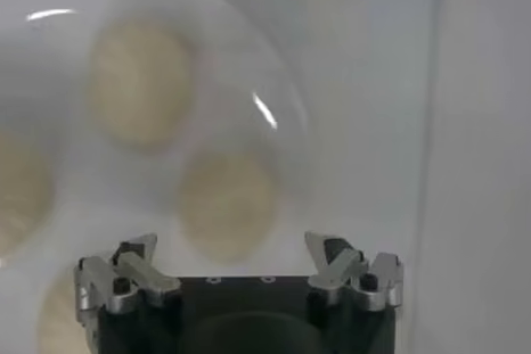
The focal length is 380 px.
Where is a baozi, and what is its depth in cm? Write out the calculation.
Position in the image: (227, 204)
Edges: (227, 153), (227, 261)
Apparent size = 261 - 153 = 108 px
Physical size ≈ 8.5 cm
Distance = focal length * physical size / apparent size = 380 * 8.5 / 108 = 29.9 cm
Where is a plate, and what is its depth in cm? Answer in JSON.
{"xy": [18, 55], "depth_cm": 24.5}
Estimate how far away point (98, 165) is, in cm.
26.7
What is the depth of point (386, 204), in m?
0.367
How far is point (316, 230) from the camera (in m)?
0.329
